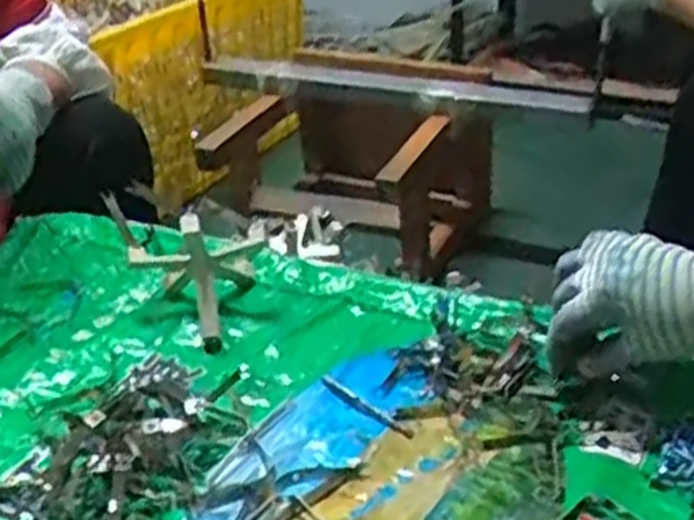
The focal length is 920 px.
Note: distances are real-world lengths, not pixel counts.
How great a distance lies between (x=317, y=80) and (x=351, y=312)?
100.7 centimetres

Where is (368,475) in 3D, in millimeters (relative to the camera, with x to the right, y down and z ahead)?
(13, 136, 578)

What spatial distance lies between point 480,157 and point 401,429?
3.840 feet

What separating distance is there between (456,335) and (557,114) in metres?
0.98

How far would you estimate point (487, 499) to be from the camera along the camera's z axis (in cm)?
55.5

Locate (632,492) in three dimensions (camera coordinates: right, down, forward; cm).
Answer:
(17.4, 14.2, 55.5)

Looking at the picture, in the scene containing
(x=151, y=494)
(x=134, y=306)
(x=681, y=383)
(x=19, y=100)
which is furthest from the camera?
(x=19, y=100)

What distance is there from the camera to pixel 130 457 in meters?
0.57

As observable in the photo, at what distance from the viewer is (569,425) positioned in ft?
1.98

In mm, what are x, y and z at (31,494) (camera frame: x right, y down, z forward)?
(-192, 144, 566)

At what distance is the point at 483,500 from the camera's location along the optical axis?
1.821 feet

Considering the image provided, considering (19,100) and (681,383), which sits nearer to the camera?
(681,383)

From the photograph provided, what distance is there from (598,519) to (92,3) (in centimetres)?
185.3

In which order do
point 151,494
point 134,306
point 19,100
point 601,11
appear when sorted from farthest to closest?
point 601,11
point 19,100
point 134,306
point 151,494

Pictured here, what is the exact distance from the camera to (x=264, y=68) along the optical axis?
1.71 m

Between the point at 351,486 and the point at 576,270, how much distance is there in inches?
8.18

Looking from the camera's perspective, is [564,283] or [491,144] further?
[491,144]

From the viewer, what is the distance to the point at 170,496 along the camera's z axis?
0.56 metres

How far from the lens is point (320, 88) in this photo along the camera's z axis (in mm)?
1748

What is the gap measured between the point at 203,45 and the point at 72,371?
1.15 metres

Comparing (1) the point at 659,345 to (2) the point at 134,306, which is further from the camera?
(2) the point at 134,306

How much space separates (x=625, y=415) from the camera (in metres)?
0.62

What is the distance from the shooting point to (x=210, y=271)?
2.372 feet
